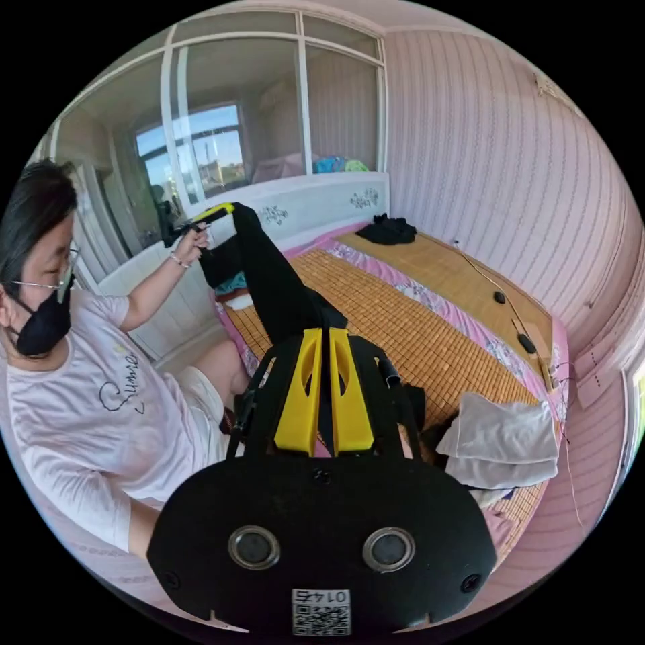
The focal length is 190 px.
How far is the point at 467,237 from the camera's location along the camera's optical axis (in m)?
1.226

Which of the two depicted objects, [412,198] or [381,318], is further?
[412,198]

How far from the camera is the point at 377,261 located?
1.177 meters

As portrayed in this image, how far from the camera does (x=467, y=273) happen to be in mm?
1101

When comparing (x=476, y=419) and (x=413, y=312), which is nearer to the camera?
(x=476, y=419)

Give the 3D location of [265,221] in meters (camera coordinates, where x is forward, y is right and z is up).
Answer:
(1.093, -0.383, 0.710)

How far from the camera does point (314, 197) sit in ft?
3.882

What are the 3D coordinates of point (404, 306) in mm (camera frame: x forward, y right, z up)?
(892, 403, 115)

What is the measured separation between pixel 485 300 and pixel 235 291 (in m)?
1.441

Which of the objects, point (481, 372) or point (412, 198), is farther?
point (412, 198)

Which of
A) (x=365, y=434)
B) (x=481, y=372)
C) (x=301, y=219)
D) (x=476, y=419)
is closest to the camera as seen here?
(x=365, y=434)

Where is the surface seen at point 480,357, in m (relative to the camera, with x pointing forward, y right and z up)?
(0.676, 0.704, -0.122)

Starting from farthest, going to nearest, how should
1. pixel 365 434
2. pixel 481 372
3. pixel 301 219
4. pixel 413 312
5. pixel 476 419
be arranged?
pixel 301 219 → pixel 413 312 → pixel 481 372 → pixel 476 419 → pixel 365 434

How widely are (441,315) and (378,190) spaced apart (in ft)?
4.490

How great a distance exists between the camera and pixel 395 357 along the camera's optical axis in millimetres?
709

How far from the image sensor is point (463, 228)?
121.0 centimetres

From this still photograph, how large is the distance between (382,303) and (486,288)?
0.827 meters

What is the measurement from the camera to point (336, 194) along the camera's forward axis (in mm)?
1260

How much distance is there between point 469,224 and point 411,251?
63.4cm

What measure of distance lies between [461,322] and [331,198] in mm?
1246

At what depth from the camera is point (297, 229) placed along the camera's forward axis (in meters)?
1.277

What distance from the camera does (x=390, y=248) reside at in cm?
129.9

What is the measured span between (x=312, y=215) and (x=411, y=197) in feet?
3.272
